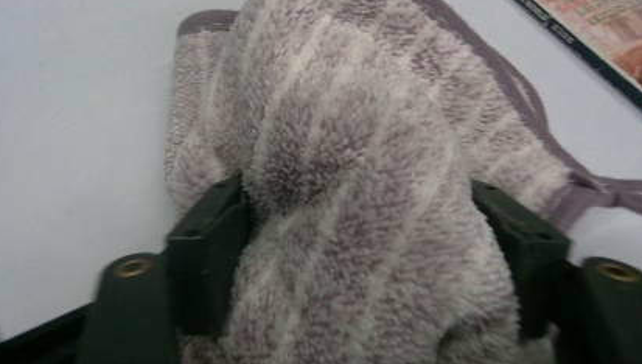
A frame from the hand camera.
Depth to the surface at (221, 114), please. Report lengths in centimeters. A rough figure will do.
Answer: The surface at (221, 114) sits about 9 cm away.
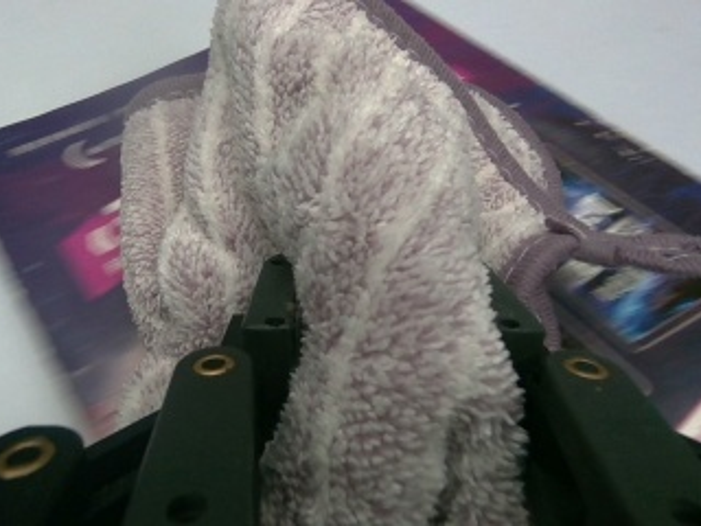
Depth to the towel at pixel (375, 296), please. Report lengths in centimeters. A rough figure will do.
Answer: The towel at pixel (375, 296) sits about 7 cm away.
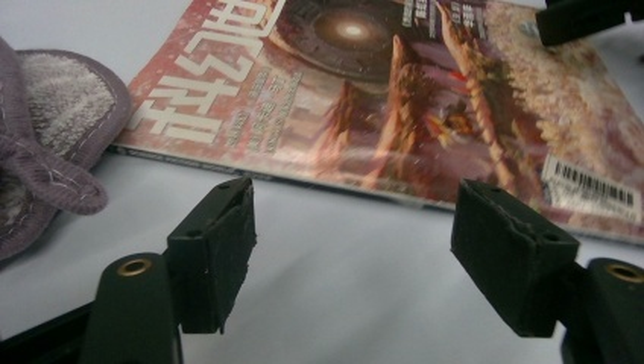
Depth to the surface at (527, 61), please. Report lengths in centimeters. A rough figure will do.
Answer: The surface at (527, 61) sits about 21 cm away.
